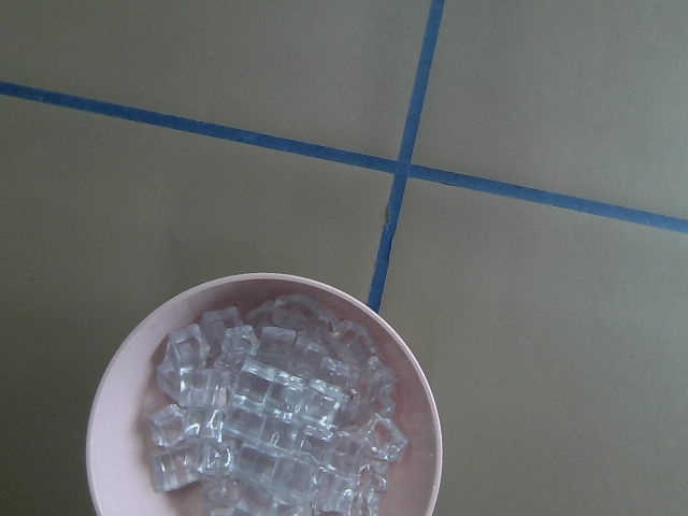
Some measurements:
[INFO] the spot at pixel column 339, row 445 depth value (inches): 12.8
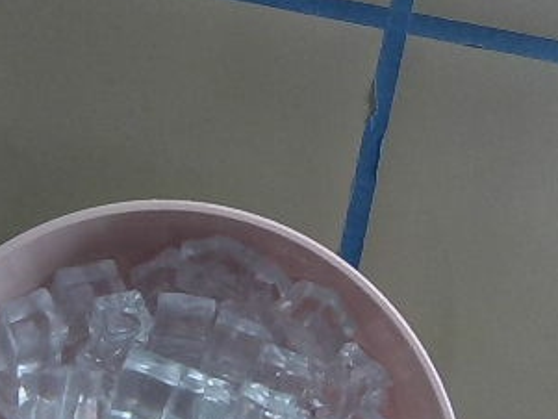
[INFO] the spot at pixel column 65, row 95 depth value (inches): 15.2
